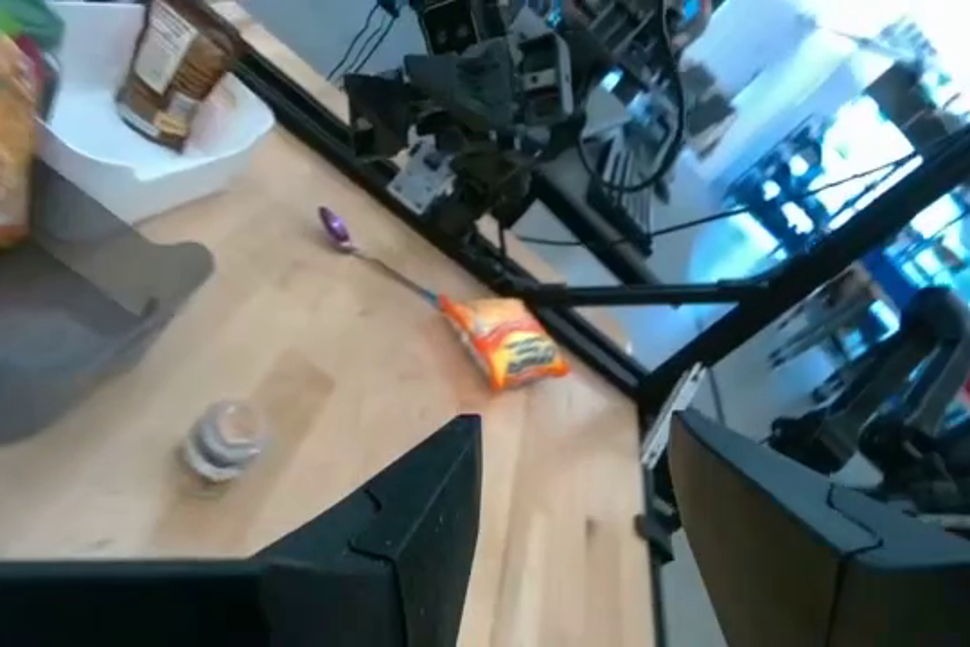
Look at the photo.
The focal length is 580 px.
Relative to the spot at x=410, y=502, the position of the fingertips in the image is higher.
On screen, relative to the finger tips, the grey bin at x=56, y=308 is higher.
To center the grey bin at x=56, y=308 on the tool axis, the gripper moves 0.30m to the left and 0.05m down.
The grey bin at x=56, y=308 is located 0.39m from the end effector's fingertips.
